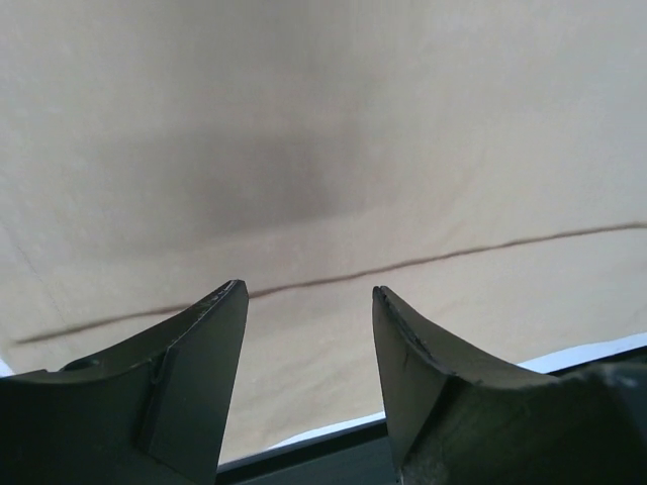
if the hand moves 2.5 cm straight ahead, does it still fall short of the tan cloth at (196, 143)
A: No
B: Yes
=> B
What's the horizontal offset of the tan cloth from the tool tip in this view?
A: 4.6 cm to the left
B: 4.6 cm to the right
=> A
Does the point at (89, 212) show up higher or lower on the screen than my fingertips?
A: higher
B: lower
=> A
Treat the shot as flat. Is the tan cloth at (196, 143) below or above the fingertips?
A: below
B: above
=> B
